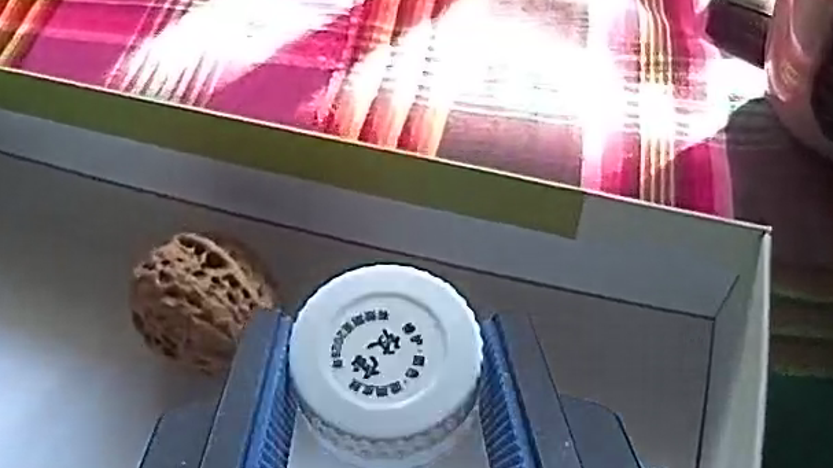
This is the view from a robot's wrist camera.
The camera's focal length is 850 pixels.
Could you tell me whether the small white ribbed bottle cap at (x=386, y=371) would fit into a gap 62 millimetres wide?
Yes.
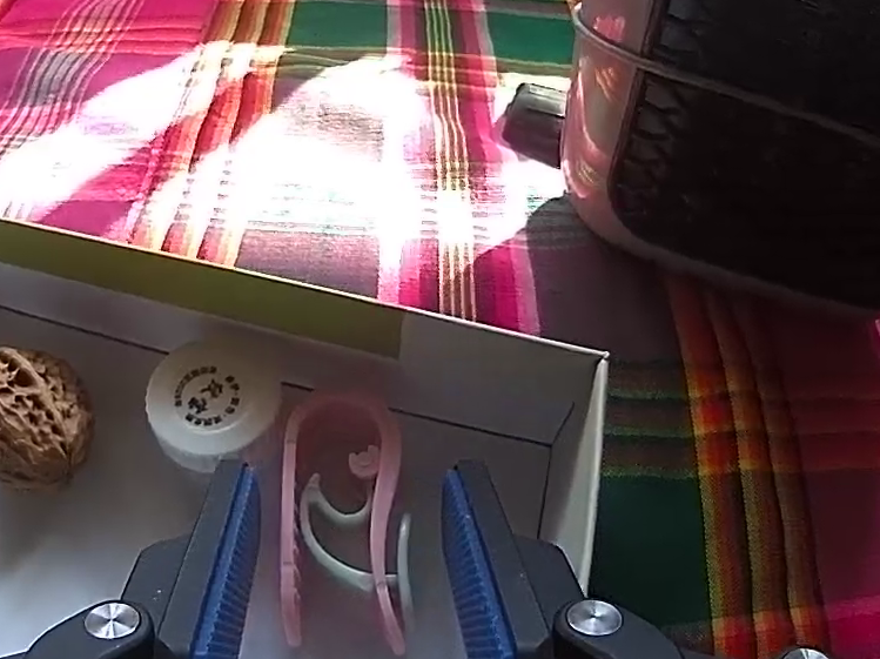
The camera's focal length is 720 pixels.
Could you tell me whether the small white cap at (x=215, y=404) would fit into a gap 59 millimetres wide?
Yes.
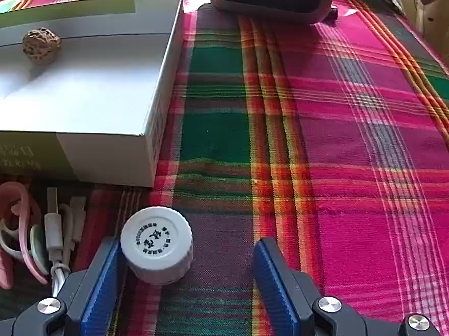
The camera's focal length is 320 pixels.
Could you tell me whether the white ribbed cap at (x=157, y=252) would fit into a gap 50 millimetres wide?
Yes.
